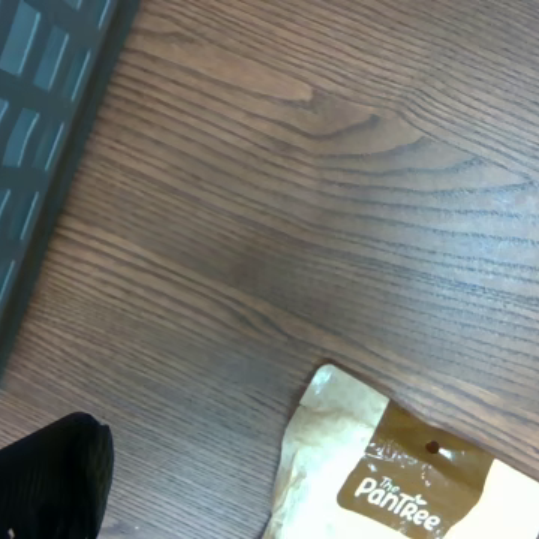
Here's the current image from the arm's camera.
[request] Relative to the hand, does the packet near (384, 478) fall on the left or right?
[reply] right
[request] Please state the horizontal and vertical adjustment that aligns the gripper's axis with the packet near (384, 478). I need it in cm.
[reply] 2.5 centimeters to the right, 14.4 centimeters down
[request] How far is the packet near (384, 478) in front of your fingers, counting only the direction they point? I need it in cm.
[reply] 11.6 centimeters
